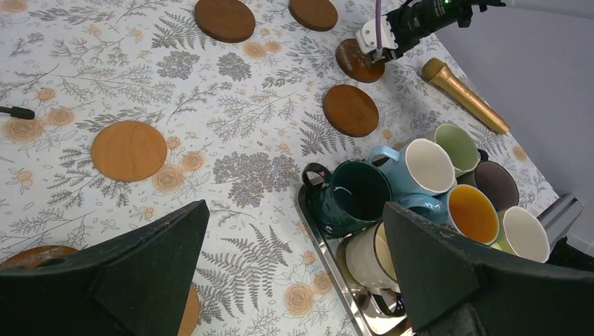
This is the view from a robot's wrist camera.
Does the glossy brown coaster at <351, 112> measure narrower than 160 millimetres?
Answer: yes
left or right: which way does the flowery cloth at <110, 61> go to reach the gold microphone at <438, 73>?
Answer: right
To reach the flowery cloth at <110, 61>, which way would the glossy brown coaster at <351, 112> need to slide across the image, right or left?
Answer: left
